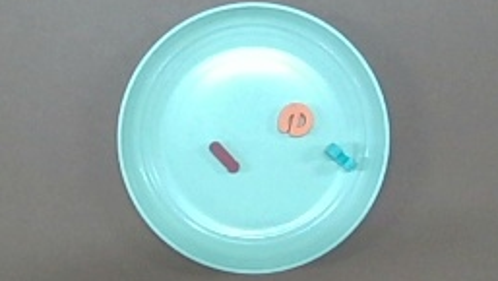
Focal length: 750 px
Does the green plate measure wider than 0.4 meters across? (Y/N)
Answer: N.
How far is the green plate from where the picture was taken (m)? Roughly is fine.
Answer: 0.56 meters.
